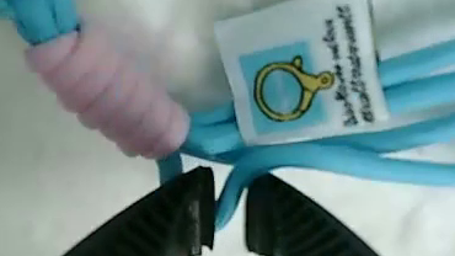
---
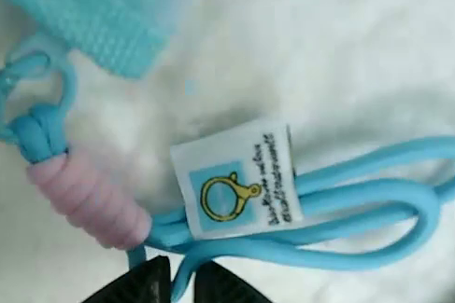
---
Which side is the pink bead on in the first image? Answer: left
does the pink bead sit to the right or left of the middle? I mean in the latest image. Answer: left
